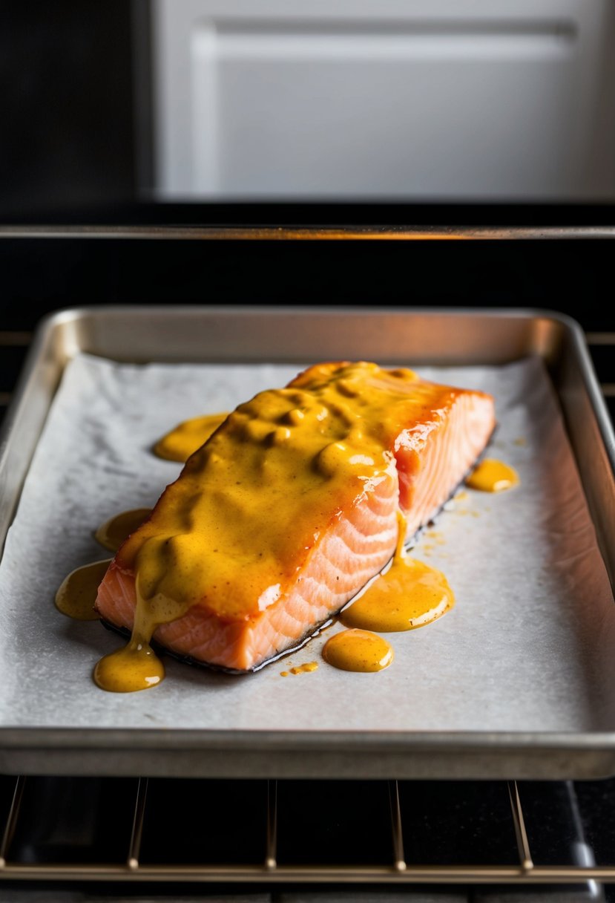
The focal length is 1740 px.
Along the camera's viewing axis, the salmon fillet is 55.3cm out.
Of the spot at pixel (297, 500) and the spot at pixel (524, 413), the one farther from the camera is the spot at pixel (524, 413).
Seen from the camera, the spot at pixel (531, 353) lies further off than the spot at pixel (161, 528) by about 15.2cm.
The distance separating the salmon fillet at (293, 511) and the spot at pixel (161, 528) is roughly 4.2cm.
